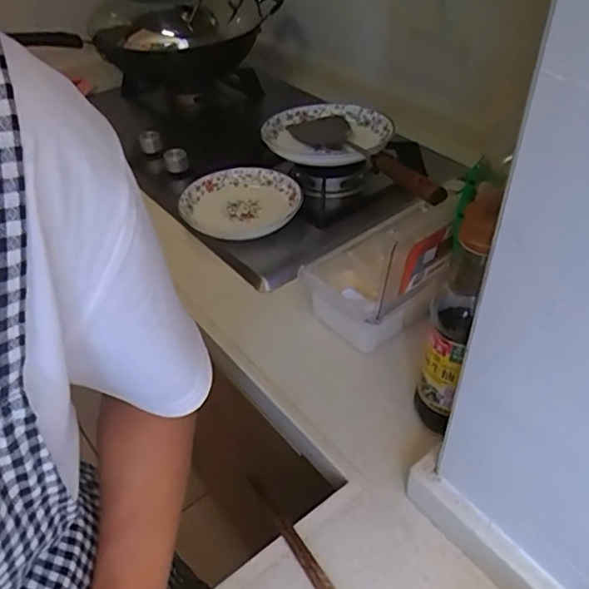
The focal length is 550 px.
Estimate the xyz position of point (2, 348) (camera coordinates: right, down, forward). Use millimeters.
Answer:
(-113, 21, 214)

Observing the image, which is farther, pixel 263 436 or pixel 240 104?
pixel 240 104

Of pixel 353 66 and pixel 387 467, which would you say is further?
pixel 353 66

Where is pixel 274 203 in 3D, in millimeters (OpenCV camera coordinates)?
(-29, -131, 790)

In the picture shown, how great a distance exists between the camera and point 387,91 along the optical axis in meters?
1.006

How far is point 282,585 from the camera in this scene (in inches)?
17.12

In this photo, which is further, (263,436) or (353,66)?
(353,66)

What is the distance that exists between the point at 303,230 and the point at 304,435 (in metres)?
0.316

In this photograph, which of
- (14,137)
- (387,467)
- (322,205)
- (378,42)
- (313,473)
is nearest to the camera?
(14,137)

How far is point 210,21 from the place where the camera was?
0.988m

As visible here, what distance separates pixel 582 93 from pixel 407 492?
0.358 m

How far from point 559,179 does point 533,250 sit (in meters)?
0.105

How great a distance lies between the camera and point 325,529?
0.468m

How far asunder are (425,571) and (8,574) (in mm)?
316

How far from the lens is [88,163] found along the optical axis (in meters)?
0.224

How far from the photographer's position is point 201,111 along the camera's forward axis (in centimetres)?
107.1

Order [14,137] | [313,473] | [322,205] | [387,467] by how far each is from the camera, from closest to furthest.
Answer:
[14,137] < [387,467] < [313,473] < [322,205]

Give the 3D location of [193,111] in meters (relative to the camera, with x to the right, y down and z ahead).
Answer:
(-0.197, -0.357, 1.071)

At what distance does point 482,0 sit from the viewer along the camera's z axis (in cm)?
74.9

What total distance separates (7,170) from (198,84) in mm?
940

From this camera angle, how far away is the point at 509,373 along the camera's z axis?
1.783ft

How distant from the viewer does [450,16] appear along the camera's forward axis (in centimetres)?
90.6

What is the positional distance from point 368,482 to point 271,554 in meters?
0.107
